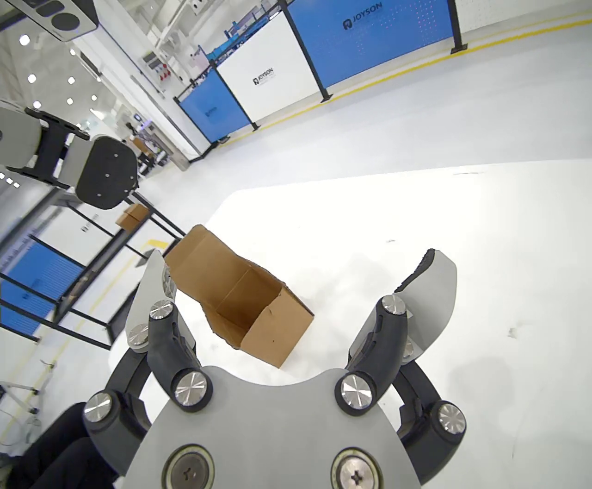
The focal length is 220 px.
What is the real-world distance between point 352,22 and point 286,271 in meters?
2.937

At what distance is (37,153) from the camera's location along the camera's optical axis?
5.97 inches

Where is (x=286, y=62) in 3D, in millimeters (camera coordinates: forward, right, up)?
(2735, 30, 2227)

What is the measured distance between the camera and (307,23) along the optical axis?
2295 mm

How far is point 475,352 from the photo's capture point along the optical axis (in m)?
0.188

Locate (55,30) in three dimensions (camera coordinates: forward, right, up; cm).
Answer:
(13.5, -16.1, 14.7)

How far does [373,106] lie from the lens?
2.112 meters

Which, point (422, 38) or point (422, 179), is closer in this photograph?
point (422, 179)

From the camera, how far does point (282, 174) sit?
2248mm

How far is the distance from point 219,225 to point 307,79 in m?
2.978

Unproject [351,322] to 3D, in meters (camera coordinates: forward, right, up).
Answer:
(0.275, 0.084, -0.106)

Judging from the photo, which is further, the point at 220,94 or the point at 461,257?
the point at 220,94

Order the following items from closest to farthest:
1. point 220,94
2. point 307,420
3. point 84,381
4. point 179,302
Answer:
1. point 307,420
2. point 179,302
3. point 84,381
4. point 220,94

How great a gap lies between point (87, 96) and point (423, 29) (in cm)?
549.1

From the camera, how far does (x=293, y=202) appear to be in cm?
52.3

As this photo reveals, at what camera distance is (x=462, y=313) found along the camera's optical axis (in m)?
0.213

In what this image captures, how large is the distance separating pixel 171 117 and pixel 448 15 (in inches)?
153.70

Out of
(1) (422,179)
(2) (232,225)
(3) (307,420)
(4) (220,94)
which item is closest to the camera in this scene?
(3) (307,420)

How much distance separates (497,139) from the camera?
1115mm

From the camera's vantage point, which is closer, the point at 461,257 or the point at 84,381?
the point at 461,257

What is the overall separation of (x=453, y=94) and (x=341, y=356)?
214.9 centimetres

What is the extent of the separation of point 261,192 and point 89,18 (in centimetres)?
51.6

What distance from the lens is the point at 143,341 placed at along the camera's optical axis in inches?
3.15
